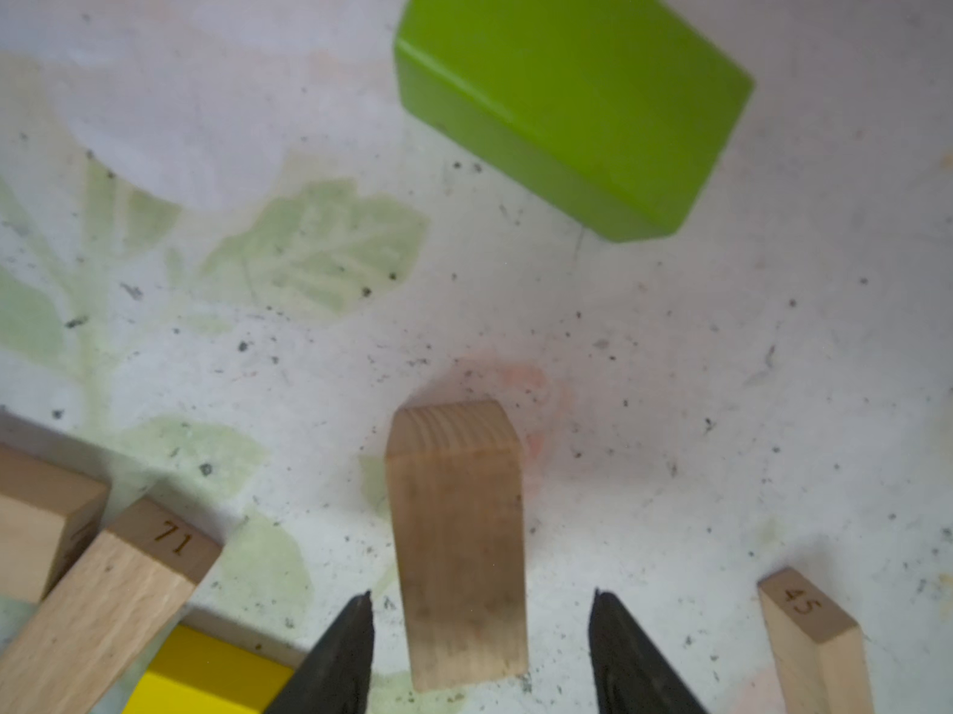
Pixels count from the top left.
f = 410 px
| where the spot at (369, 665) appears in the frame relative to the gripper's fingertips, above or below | below |
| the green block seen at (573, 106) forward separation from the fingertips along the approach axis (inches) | 0.9 |
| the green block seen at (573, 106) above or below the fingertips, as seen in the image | above |
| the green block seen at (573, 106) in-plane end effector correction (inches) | right 0.7, up 3.8 |
